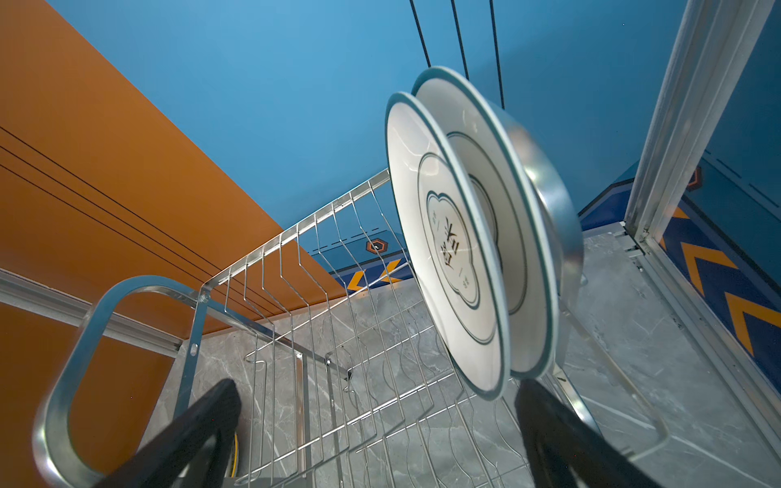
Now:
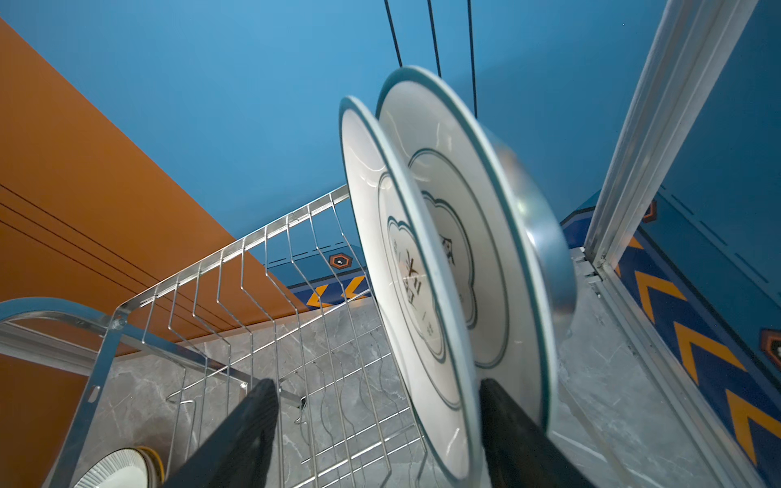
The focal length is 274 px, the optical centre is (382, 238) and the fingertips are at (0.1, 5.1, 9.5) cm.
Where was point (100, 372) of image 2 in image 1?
[195, 336]
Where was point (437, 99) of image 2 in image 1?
[460, 91]
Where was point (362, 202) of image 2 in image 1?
[403, 183]
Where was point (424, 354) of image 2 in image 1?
[459, 306]
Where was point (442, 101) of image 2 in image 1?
[464, 93]
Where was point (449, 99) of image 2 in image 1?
[469, 92]
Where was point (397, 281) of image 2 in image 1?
[434, 251]
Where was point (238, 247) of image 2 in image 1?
[293, 232]
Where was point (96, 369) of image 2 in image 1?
[193, 333]
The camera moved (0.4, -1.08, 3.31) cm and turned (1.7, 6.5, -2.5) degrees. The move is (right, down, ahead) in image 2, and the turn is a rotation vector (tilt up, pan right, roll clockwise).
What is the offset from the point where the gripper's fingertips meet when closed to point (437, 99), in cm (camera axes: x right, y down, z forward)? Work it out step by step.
In image 1: (460, 91)
Lens distortion: small, but non-square pixels can throw off triangulation
Estimated depth ~ 9.9 cm
Right of the camera ~ 2.0 cm
Down from the camera ~ -4.7 cm
Offset = (right, down, depth) - fingertips = (2.0, -4.7, 9.9) - (0.1, 5.1, 9.5) = (1.9, -9.8, 0.4) cm
Between the fingers? no
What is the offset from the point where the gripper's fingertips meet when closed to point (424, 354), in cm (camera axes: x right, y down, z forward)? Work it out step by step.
In image 1: (459, 306)
Lens distortion: small
Corrected for the turn = (459, 306) rotated by (-1.7, -6.5, 2.5) degrees = (424, 316)
Shift in y = 316 - 354 = -38 px
Pixels from centre = 316 - 238 = 78 px
Depth = (focal length * move down - pixels from centre * move ahead) / shift = (274 * (-1.08) - 78 * 3.31) / (-38) = (-295.92 - 258.18) / (-38) = -554.1 / (-38) = 14.6 cm
Right of the camera ~ 2.3 cm
Down from the camera ~ 5.8 cm
Offset = (right, down, depth) - fingertips = (2.3, 5.8, 14.6) - (0.1, 5.1, 9.5) = (2.2, 0.7, 5.1) cm
Between the fingers? no
